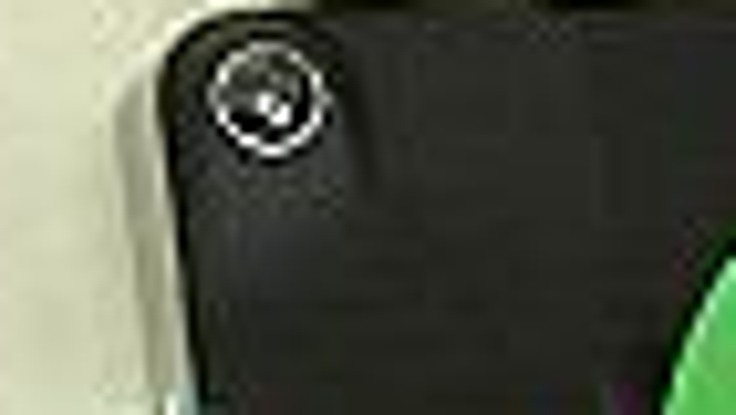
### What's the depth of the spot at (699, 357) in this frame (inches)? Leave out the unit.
6.4

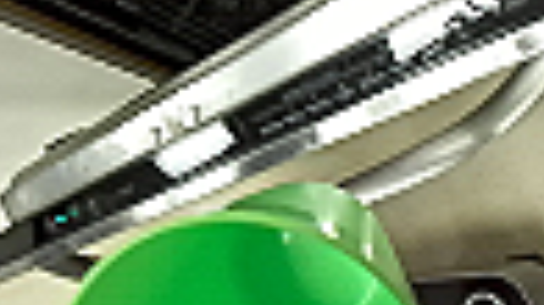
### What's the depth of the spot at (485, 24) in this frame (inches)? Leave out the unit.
11.9

